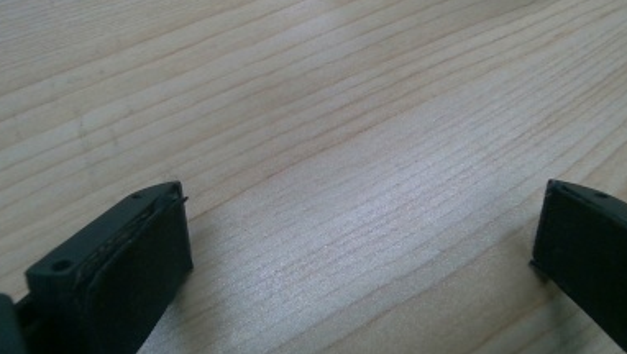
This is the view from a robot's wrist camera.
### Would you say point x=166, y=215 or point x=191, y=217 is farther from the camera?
point x=191, y=217

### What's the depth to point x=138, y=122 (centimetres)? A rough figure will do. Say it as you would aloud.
twelve centimetres

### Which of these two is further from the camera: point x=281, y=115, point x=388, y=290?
point x=281, y=115

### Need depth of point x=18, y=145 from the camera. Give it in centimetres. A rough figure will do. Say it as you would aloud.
twelve centimetres

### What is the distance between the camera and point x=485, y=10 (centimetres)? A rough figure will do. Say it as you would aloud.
fourteen centimetres

